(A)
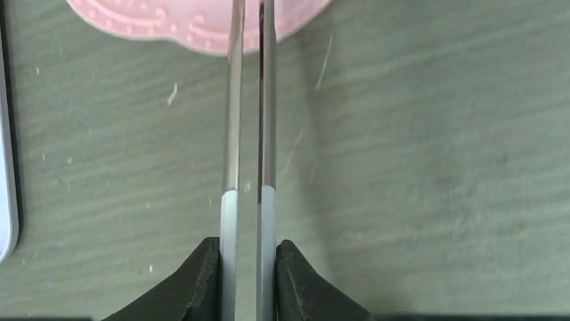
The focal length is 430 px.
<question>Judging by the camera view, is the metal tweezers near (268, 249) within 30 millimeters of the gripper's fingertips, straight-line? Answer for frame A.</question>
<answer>yes</answer>
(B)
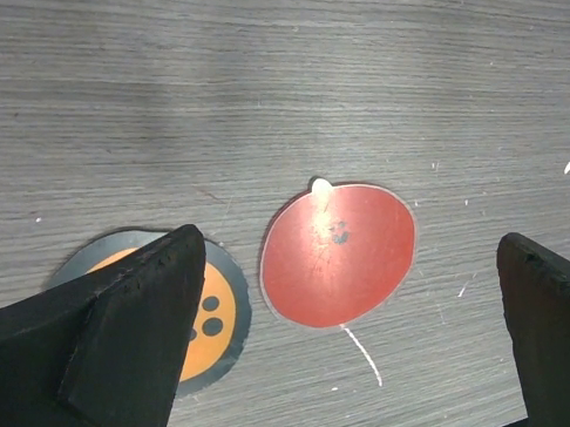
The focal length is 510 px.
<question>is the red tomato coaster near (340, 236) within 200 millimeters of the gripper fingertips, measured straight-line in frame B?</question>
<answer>yes</answer>
